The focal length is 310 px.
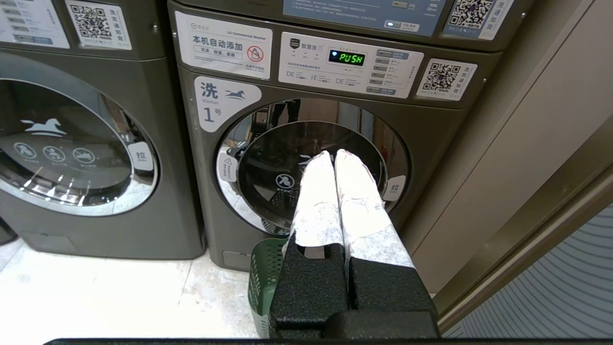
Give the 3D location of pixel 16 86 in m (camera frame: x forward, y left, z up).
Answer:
(0.701, 0.661, 0.196)

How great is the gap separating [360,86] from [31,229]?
47.74 inches

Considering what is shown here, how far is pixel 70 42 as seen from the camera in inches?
24.70

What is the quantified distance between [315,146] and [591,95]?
59.1 centimetres

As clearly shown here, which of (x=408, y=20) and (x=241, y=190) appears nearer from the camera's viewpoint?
(x=408, y=20)

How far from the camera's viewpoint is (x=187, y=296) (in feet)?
3.79

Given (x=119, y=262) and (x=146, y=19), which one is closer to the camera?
(x=146, y=19)

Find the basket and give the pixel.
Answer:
(265,278)

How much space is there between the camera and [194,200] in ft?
3.42

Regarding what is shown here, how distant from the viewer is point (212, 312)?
112.6 cm

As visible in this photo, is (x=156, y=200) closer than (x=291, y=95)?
No

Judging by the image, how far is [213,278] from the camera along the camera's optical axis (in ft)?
3.99

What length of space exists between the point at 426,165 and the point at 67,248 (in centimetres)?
130.7

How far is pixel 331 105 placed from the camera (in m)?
0.70

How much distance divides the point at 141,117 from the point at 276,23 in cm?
42.6

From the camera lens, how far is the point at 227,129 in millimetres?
760

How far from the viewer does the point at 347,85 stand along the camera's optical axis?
0.66 meters

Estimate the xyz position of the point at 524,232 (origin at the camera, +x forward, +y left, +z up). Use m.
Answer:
(0.508, -0.360, -0.098)
